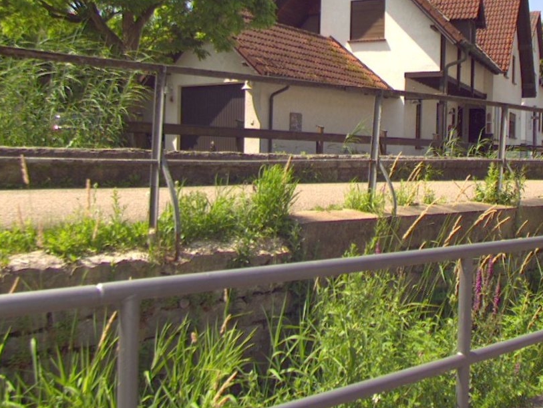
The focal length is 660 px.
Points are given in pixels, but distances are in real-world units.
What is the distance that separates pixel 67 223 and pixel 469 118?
89.8ft

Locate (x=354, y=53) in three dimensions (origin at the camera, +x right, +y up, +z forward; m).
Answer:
(2.74, 4.72, 21.35)

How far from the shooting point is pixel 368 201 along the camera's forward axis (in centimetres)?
539

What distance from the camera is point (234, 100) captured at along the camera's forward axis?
56.4ft

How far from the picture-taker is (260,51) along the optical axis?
1645cm

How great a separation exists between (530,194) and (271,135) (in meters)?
7.99

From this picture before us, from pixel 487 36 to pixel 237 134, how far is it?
668 inches

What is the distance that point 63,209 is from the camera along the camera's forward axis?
4.37m

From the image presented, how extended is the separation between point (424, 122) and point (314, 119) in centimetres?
603

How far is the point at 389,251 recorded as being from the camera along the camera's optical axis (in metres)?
5.24

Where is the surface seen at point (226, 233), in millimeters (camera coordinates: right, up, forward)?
(-292, -182, 4445)

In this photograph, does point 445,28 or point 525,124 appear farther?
point 525,124

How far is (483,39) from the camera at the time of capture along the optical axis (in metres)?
27.0

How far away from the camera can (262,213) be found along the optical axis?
4731mm

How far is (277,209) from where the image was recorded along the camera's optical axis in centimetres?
475

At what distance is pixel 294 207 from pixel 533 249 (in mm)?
3026

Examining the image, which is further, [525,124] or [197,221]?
[525,124]

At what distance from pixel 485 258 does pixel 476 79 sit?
20.3m

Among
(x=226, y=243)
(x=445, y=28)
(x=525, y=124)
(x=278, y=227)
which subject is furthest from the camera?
(x=525, y=124)

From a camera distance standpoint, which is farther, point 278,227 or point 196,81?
point 196,81

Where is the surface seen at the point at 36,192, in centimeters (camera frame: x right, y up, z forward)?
(-201, 10, 584)

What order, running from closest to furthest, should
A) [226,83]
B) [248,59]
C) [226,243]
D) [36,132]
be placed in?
1. [226,243]
2. [36,132]
3. [248,59]
4. [226,83]

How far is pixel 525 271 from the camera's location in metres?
6.84
